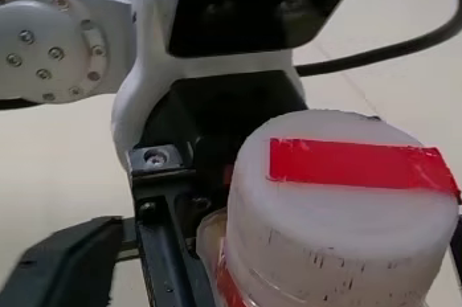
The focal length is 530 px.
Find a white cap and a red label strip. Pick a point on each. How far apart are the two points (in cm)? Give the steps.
White cap: at (339, 262), depth ≈ 8.5 cm
Red label strip: at (298, 160), depth ≈ 9.6 cm
Offset in the image plane ≈ 1.8 cm
Depth offset = 9.6 − 8.5 = 1.1 cm
Total distance = √(offset in the image plane² + depth offset²) = √(1.8² + 1.1²) = 2.1 cm
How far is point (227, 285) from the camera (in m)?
0.107
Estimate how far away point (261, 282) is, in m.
0.095
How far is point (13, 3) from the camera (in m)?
0.189
